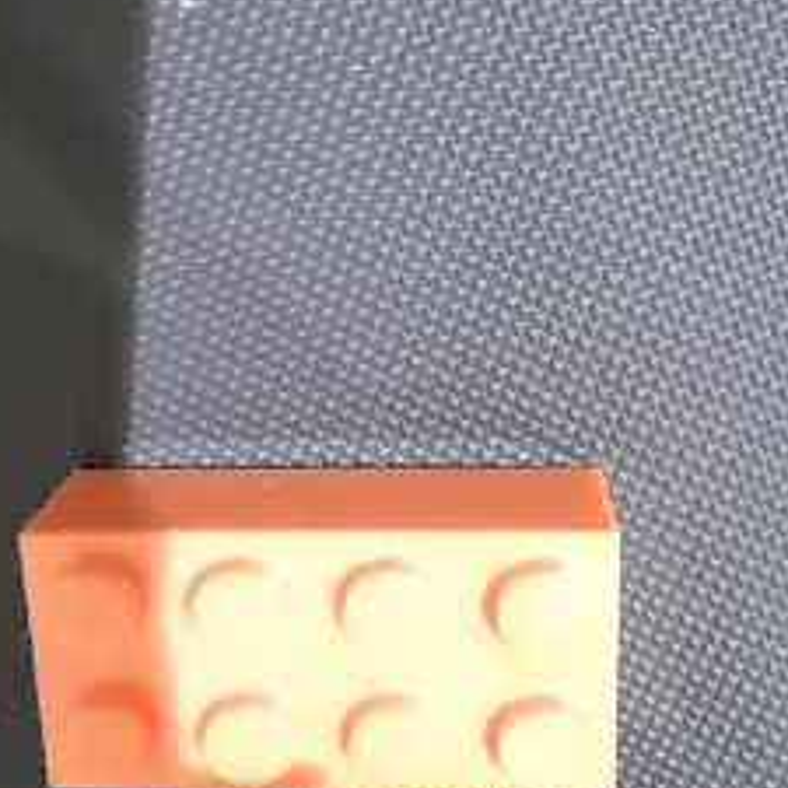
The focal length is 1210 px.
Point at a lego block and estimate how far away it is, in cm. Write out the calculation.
Location: (243, 628)
Edge pixels: (33, 633), (614, 633)
Size in the image = 614 - 33 = 581 px
Actual size: about 3.5 cm
Distance = focal length * actual size / size in the image = 1210 * 3.5 / 581 = 7.3 cm
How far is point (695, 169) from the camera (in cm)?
7.4
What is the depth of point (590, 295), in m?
0.077
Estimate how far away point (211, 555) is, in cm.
7.4
